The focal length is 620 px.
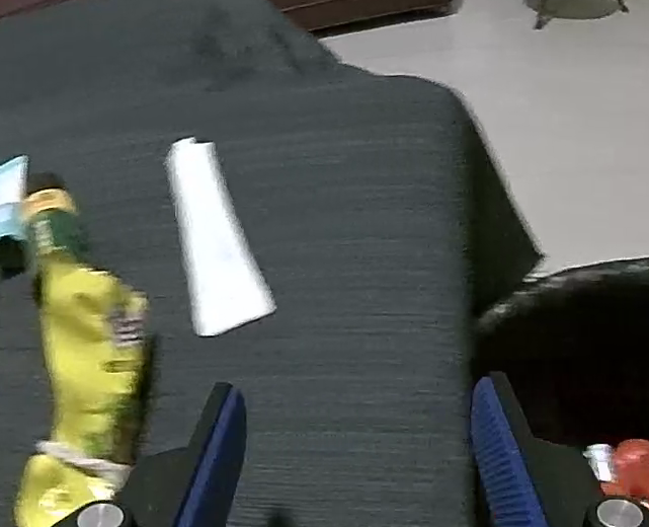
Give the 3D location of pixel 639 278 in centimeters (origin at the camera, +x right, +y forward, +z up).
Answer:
(16.2, 29.1, -0.9)

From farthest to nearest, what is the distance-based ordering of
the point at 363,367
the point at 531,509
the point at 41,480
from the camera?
the point at 363,367 → the point at 41,480 → the point at 531,509

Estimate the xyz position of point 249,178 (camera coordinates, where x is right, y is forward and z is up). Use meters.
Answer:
(-0.028, 0.232, 0.032)

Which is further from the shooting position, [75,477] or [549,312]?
[549,312]

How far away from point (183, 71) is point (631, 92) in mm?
1212

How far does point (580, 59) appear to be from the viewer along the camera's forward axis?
1.391 meters

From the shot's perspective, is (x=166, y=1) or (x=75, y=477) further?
(x=166, y=1)

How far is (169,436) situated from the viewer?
0.157 meters

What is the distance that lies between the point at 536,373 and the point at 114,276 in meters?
0.222

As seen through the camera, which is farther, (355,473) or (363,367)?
(363,367)

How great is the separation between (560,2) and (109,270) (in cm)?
173.1

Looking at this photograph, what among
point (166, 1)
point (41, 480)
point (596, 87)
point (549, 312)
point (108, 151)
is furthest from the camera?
point (596, 87)

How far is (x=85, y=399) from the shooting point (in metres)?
0.150

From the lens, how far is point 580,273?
30.3 cm

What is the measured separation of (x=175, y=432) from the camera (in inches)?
6.21

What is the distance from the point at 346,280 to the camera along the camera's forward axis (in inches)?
7.43

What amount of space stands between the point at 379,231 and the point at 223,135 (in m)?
0.094

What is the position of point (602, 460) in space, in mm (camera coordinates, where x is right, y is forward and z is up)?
(159, 321, -116)

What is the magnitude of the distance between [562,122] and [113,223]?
1178 millimetres

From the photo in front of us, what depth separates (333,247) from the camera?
19.9 centimetres

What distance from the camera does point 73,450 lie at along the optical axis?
14.4 cm

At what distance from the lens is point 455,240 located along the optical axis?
0.644 ft

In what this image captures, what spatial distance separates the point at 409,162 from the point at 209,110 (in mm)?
104
